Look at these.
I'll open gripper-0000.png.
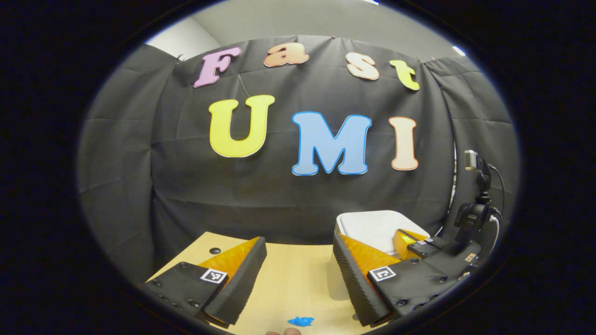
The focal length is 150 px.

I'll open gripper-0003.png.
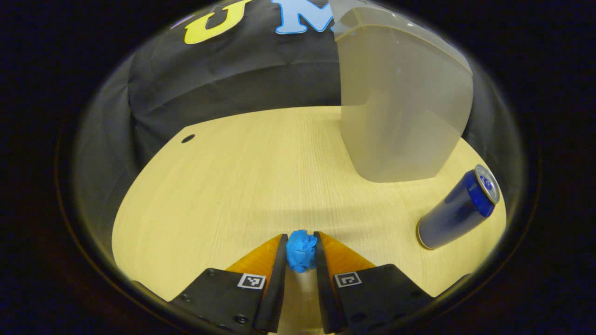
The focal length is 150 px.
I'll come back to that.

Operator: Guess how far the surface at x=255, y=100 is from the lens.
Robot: about 51.5 cm
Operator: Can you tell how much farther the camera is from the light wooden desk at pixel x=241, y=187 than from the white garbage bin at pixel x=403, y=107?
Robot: about 12.2 cm
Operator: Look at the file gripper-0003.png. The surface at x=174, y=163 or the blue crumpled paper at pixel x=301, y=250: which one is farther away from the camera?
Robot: the surface at x=174, y=163
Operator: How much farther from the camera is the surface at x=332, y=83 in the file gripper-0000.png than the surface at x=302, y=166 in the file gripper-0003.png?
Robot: 36.0 cm
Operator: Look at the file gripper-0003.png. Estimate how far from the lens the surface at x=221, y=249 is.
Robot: about 14.6 cm
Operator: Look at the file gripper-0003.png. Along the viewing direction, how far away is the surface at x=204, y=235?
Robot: about 15.9 cm
